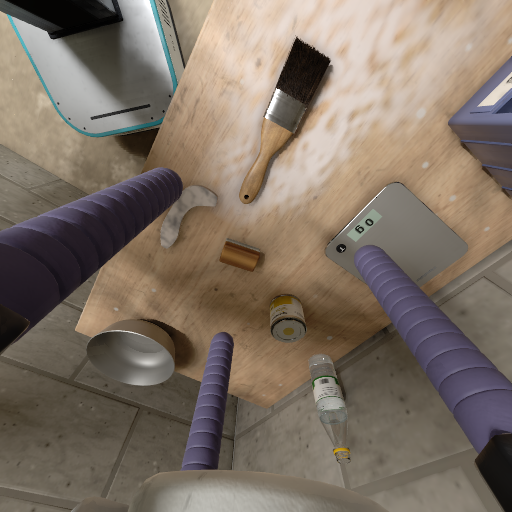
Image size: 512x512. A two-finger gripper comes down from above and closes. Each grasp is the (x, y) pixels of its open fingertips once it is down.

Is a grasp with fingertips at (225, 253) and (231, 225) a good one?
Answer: No

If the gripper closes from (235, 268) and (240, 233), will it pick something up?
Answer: Yes

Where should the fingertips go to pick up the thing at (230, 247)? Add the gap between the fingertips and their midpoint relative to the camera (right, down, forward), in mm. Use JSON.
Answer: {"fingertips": [[218, 256], [262, 248]], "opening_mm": 89, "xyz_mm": [-31, -7, 441]}

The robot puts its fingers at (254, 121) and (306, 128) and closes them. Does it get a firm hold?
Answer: Yes

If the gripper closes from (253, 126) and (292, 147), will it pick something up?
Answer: Yes

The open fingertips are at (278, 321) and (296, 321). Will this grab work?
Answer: No

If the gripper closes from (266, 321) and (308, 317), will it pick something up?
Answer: Yes

